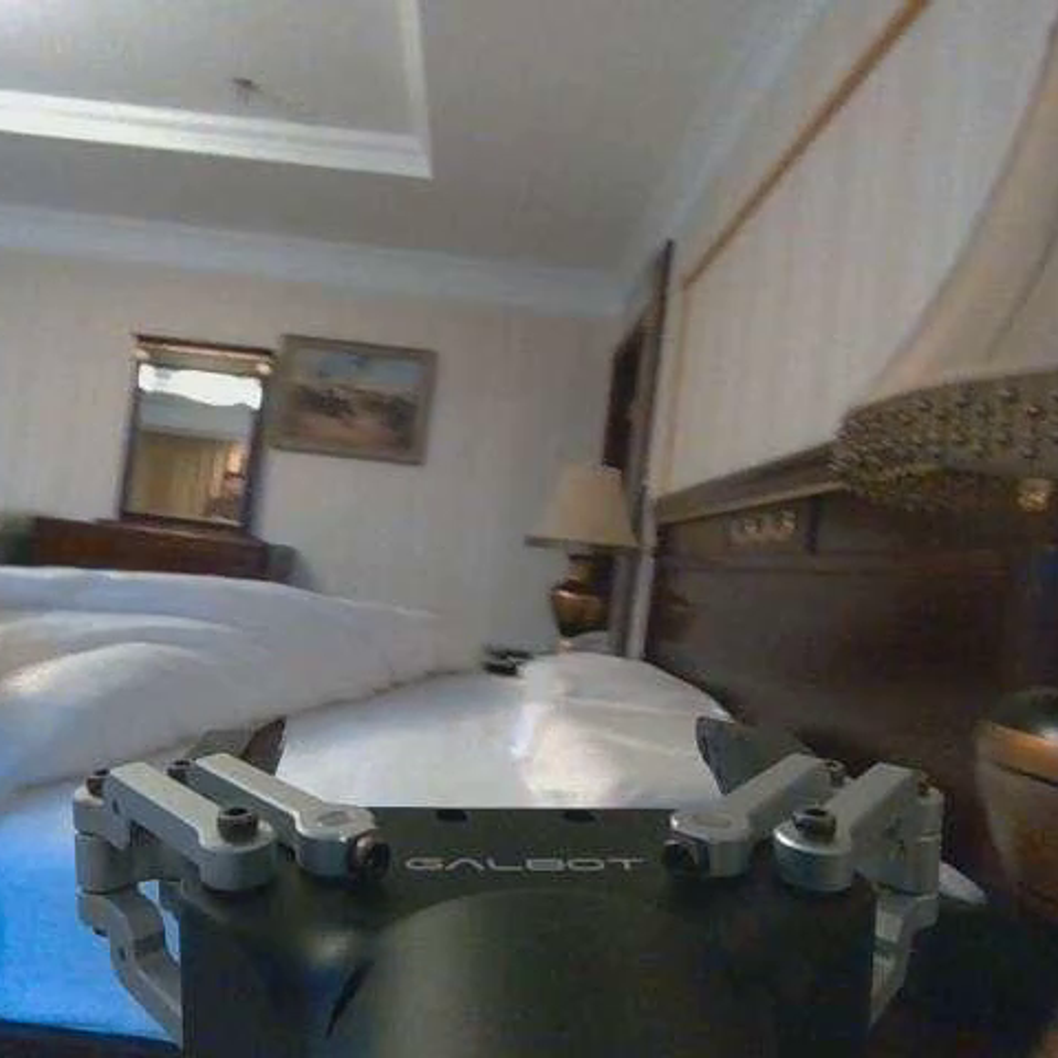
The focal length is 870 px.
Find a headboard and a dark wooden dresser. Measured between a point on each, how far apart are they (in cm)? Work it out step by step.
Headboard: pixel (862, 627), depth: about 128.4 cm
Dark wooden dresser: pixel (93, 545), depth: about 396.8 cm
Gap across the image: about 227.3 cm
Depth gap = 396.8 - 128.4 = 268.4 cm
Total distance = sqrt(gap across the image^2 + depth gap^2) = sqrt(227.3^2 + 268.4^2) = 351.7 cm
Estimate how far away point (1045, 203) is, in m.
0.46
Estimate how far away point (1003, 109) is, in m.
1.15
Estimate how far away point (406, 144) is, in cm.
350.3
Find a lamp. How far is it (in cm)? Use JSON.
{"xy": [587, 519], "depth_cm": 304.1}
